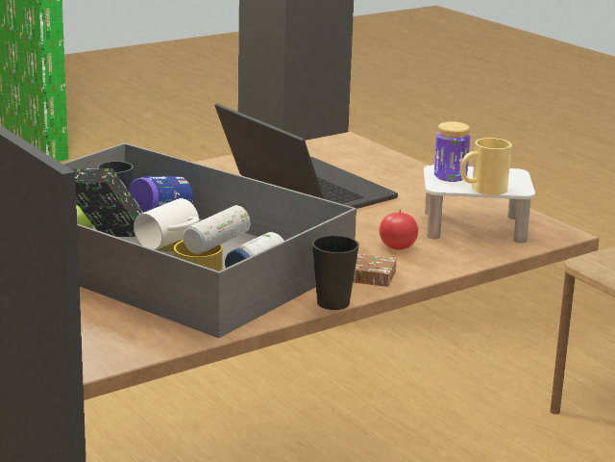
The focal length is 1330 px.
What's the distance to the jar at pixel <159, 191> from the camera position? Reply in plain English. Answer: Looks like 2.61 m.
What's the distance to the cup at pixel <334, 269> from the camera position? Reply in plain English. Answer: Looks like 2.32 m.
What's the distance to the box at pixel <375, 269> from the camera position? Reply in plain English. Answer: Looks like 2.46 m.
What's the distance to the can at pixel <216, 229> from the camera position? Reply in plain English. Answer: Looks like 2.37 m.
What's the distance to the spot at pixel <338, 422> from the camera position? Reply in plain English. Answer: Looks like 3.67 m.
